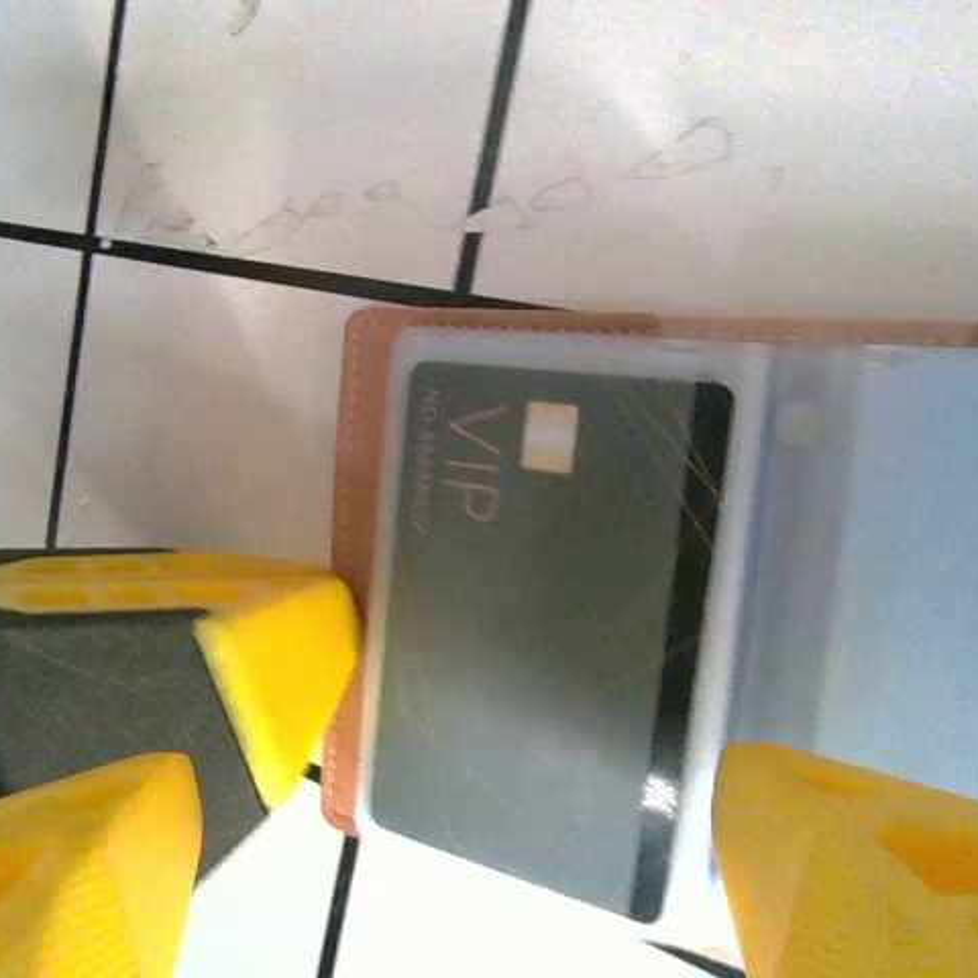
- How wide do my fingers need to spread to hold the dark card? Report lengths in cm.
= 5.3
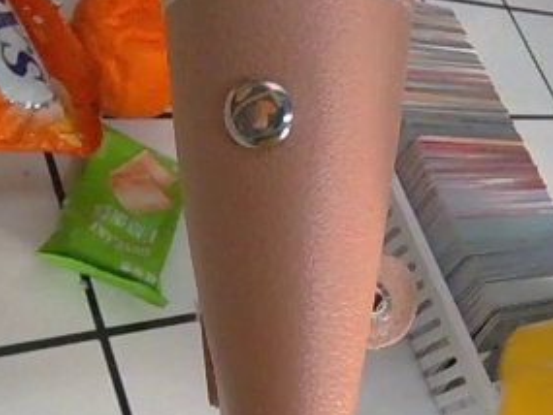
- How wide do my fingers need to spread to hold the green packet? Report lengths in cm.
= 4.3
